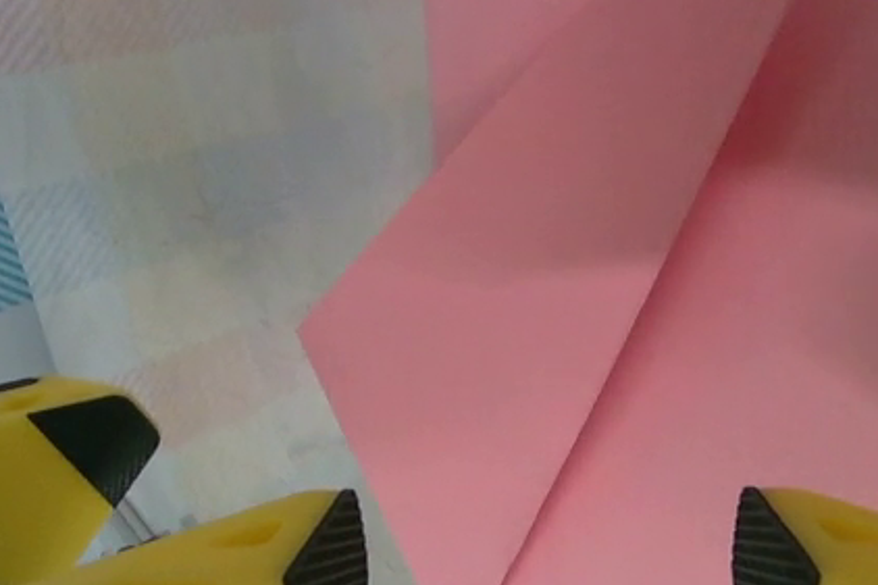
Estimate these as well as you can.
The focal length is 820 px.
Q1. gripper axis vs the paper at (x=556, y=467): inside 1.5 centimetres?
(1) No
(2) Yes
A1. 1

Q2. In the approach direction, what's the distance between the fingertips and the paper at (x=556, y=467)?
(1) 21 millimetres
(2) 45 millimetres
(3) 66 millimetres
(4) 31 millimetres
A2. 2

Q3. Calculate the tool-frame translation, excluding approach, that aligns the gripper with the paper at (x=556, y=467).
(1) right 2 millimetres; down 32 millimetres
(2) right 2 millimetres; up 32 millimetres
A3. 1

